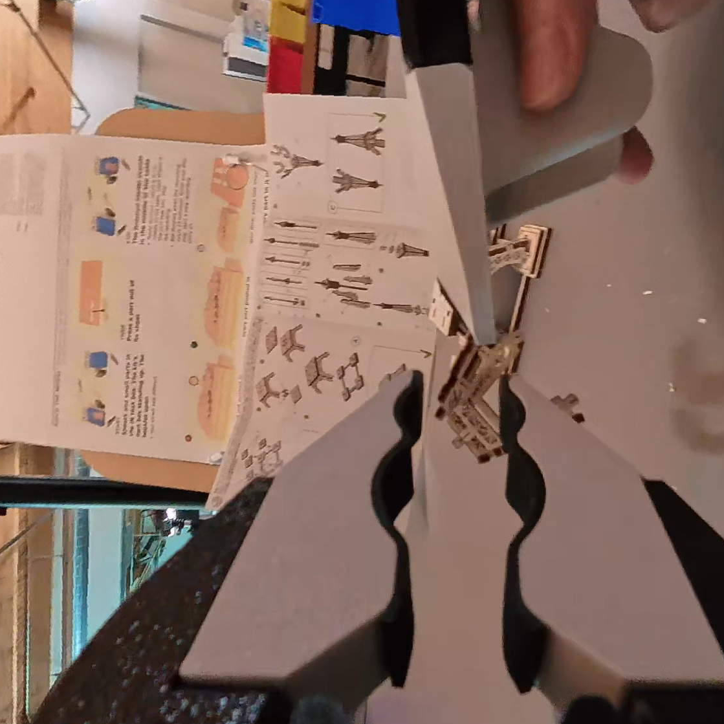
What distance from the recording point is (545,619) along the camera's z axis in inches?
2.45

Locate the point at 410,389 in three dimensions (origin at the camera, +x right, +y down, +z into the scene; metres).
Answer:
(0.012, 0.008, 0.124)

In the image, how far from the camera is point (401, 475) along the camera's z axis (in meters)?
0.10

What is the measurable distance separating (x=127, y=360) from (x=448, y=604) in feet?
1.21

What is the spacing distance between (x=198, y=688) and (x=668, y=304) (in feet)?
0.59

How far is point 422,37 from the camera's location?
0.12 m

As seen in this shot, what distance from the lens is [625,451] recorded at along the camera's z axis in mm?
184

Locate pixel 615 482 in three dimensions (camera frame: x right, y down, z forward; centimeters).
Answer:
(4.6, 2.2, 8.6)

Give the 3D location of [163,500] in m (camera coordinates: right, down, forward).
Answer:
(-0.300, 0.227, 0.863)

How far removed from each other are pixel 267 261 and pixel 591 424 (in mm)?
332

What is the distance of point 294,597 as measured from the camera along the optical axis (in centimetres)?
7.2

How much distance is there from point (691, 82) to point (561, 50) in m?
0.10

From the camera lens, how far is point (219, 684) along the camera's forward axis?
0.204 ft

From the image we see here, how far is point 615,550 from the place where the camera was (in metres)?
0.07

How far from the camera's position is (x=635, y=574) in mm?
67

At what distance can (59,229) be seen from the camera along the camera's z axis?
565 mm
